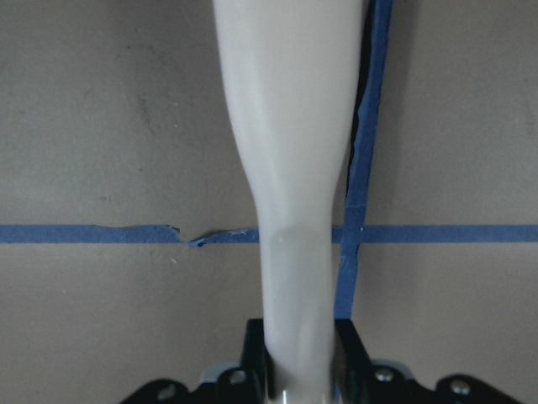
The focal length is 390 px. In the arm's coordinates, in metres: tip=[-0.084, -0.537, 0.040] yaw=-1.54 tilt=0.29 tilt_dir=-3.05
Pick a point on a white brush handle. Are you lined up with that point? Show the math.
White brush handle: pixel (290, 50)
Where the gripper would land: (292, 284)
Offset right in the picture ≈ -0.005 m
Offset up in the picture ≈ 0.113 m
Picture right, in the arm's axes = (cos(yaw), sin(yaw)) = (cos(-1.54), sin(-1.54)) = (0.031, -1.000)
Picture up, in the arm's axes = (-sin(yaw), cos(yaw)) = (1.000, 0.031)
Move = offset right × picture right + offset up × picture up = -0.005 × (0.031, -1.000) + 0.113 × (1.000, 0.031) = (0.113, 0.009) m
New position = tip + move = (-0.084, -0.537) + (0.113, 0.009) = (0.029, -0.528) m
Length of the move = √(0.113² + 0.009²) = 0.113 m
Lined up (within 0.02 m)? 0.113 ≥ 0.02, so no
